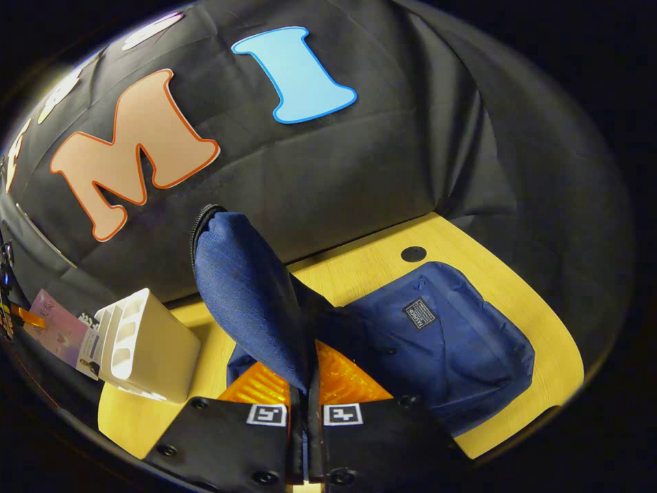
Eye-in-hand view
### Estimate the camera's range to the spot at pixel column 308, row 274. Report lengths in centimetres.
47.9

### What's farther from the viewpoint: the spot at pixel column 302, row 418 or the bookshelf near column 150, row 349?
bookshelf near column 150, row 349

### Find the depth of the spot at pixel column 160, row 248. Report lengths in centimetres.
38.7

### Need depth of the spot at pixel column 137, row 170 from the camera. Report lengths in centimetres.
27.1

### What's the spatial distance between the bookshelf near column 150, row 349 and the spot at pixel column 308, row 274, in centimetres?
37.5

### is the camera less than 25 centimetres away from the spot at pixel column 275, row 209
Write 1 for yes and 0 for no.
0

